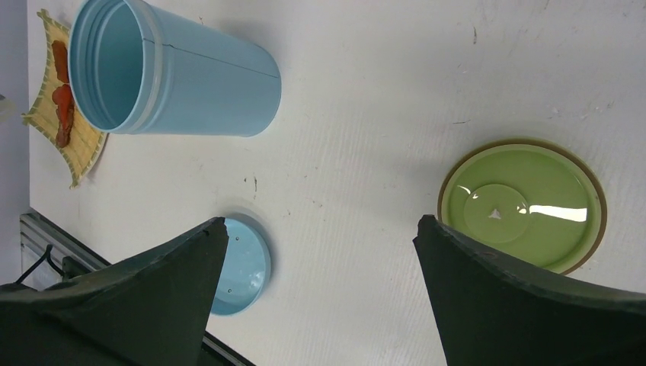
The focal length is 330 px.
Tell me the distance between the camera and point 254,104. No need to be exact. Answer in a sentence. It's roughly 325mm from the lens.
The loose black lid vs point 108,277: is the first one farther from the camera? This photo doesn't show any loose black lid.
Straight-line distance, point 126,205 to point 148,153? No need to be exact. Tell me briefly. About 107mm apart.
